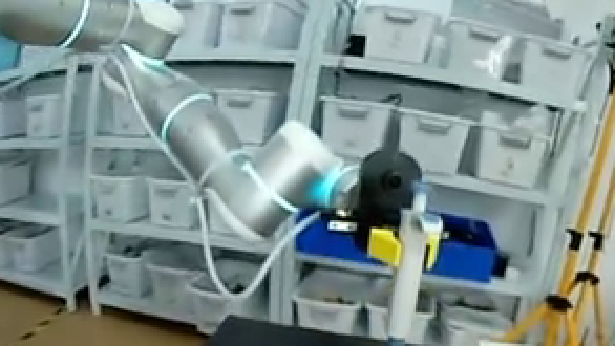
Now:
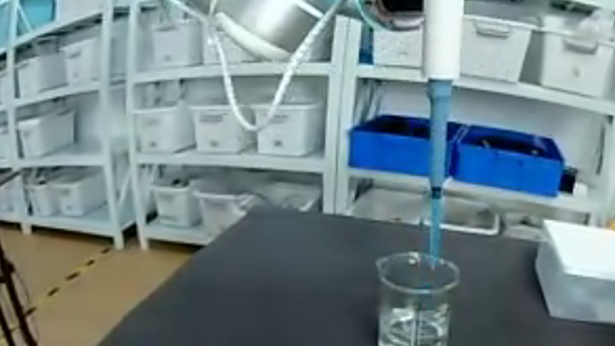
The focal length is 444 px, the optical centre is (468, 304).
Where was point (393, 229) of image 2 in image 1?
[350, 343]
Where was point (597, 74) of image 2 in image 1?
[530, 166]
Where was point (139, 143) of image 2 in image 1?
[95, 209]
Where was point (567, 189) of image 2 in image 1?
[500, 273]
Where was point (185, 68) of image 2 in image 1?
[142, 138]
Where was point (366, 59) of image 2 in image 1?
hidden
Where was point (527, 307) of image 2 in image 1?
out of view
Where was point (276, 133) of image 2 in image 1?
hidden
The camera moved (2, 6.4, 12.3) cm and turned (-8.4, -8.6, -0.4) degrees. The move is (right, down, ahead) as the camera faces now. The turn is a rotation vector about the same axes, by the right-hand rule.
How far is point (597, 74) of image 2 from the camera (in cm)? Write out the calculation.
In image 1: (530, 166)
Lens distortion: too large to triangulate
Depth ≈ 143.9 cm
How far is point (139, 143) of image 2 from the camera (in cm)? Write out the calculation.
In image 1: (95, 209)
Lens distortion: too large to triangulate
Depth ≈ 167.0 cm
